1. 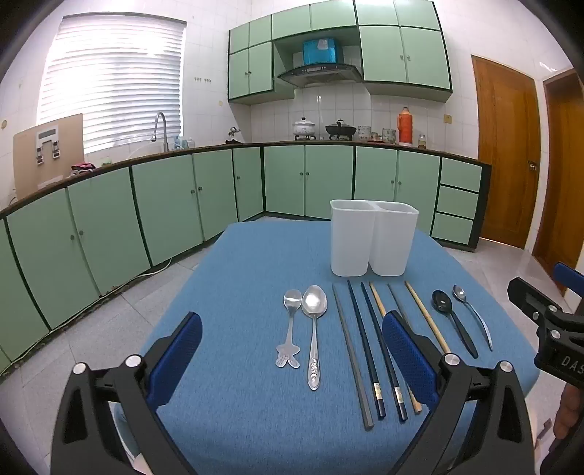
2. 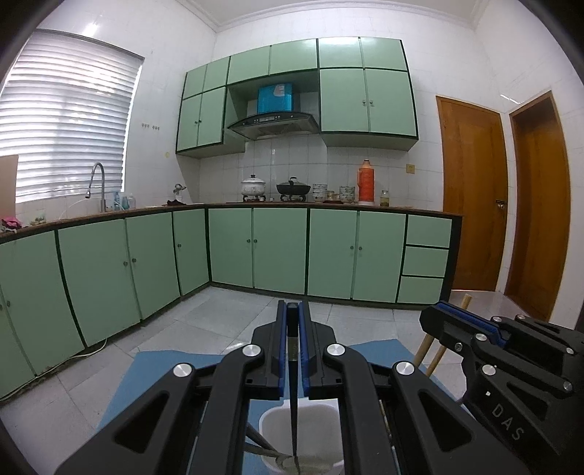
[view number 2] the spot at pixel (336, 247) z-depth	63.7 inches
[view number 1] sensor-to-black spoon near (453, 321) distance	10.0 inches
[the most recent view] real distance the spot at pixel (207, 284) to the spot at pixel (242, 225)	27.9 inches
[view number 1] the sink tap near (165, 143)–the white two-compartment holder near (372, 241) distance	73.4 inches
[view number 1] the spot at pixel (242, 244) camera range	19.9 inches
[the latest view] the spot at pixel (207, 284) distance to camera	80.3 inches
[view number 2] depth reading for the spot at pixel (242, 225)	71.0 inches
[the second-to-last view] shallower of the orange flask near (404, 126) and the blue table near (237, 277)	the blue table
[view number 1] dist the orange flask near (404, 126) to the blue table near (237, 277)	69.3 inches
